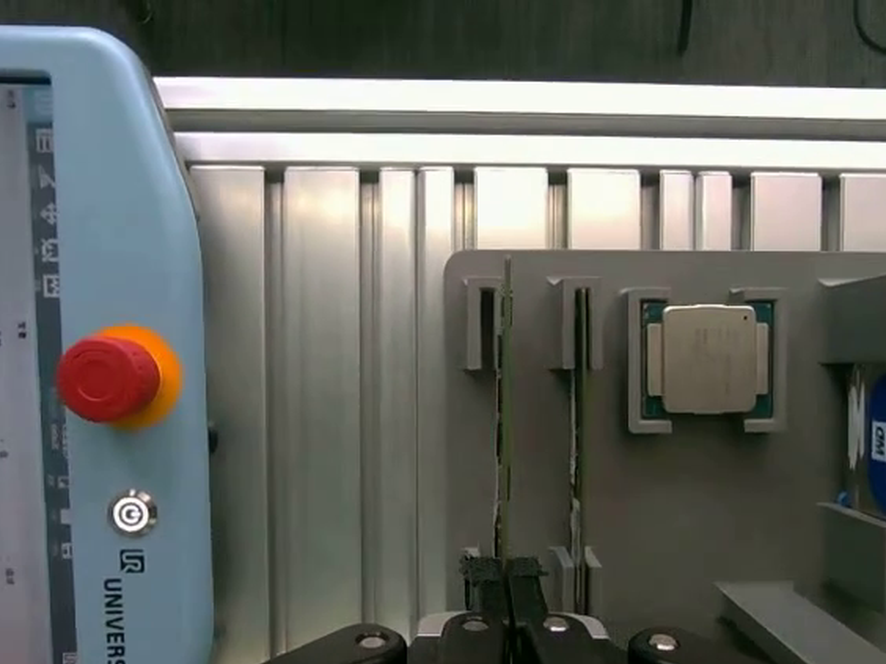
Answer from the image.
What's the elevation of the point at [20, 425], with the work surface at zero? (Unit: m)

It's 0.033 meters up.

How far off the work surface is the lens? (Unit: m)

It's 0.264 meters up.

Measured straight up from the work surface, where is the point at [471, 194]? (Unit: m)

It's 0.000 meters up.

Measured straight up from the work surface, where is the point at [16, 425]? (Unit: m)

It's 0.033 meters up.

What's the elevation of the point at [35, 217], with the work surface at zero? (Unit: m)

It's 0.037 meters up.

